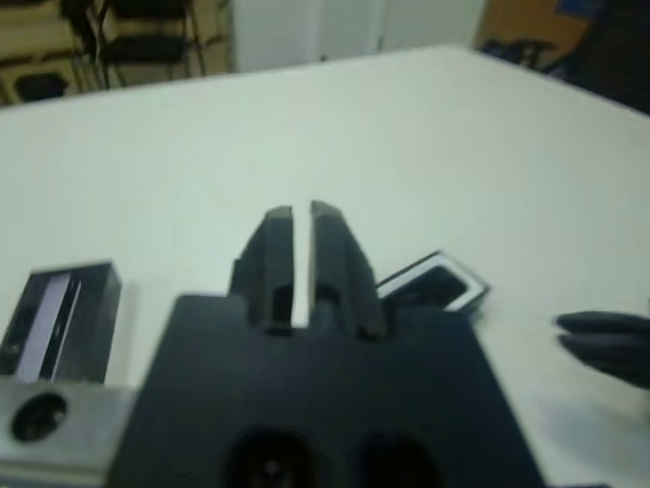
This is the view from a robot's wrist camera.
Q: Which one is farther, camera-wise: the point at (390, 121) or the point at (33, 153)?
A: point at (390, 121)
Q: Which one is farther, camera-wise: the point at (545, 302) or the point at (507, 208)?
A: point at (507, 208)
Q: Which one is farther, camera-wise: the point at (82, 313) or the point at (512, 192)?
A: point at (512, 192)
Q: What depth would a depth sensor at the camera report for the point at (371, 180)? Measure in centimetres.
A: 37
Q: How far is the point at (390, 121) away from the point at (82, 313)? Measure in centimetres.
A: 42
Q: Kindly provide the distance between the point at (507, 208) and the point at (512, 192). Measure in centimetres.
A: 3
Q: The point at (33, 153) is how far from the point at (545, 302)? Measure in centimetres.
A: 51
